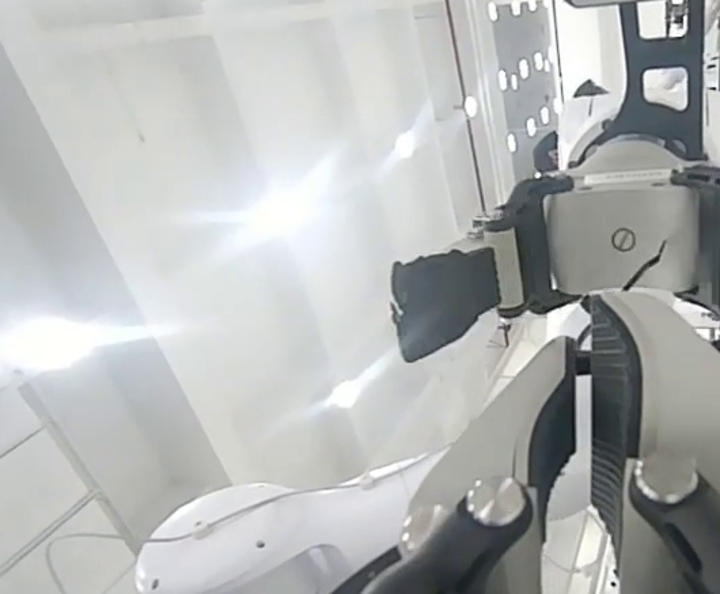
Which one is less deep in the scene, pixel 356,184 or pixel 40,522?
pixel 40,522
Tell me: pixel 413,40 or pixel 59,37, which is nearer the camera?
pixel 59,37
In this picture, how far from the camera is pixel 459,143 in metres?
approx. 6.83 meters
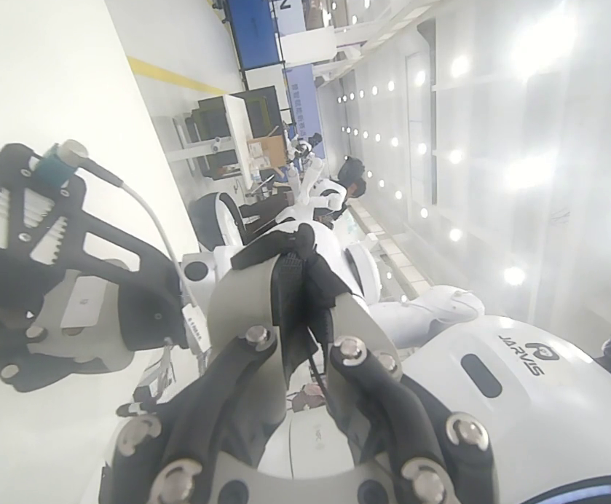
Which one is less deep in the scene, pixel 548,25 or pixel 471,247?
pixel 548,25
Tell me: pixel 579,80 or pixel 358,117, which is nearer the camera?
pixel 579,80
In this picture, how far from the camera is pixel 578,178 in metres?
approx. 3.90 meters
